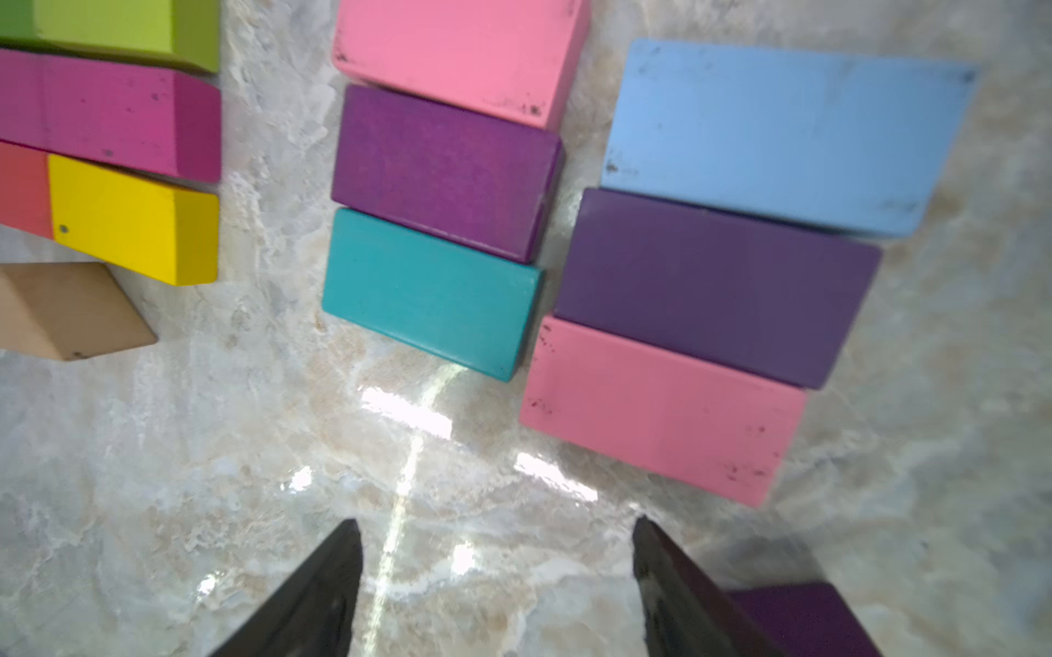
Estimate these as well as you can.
Edge to edge, how wide is the pink block near (696, 420)?
About 2.8 centimetres
how long is the matte teal rectangular block near (418, 288)
About 5.9 centimetres
So how far away from us is the matte teal rectangular block near (418, 288) in this picture?
About 10.0 centimetres
What's the z-distance of the pink block near (696, 420) from the camera?
About 8.7 centimetres
check: width of the matte teal rectangular block near (418, 288) < 1.2 centimetres? Reply YES or NO.
NO
